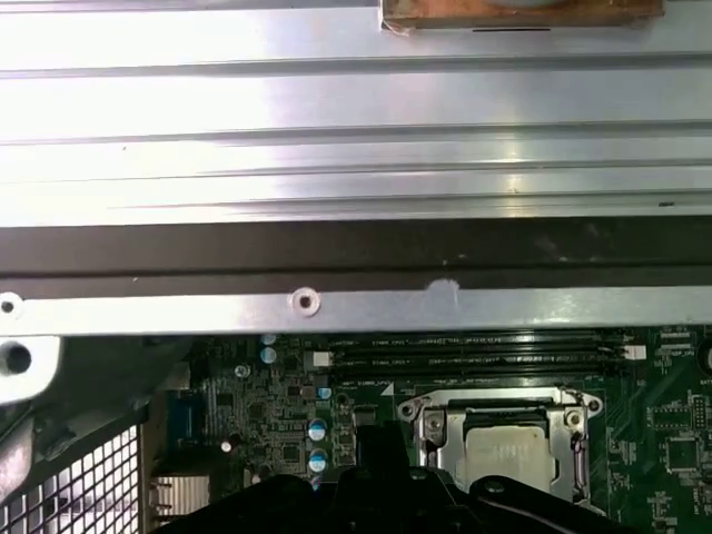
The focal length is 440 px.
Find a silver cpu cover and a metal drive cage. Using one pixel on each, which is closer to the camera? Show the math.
Silver cpu cover: at (525, 434), depth ≈ 21.1 cm
Metal drive cage: at (92, 495), depth ≈ 15.1 cm
Compare the depths: 15.1 < 21.1
Closer to the camera: metal drive cage
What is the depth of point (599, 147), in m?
0.25
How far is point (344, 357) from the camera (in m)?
0.22
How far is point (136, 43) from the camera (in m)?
0.25
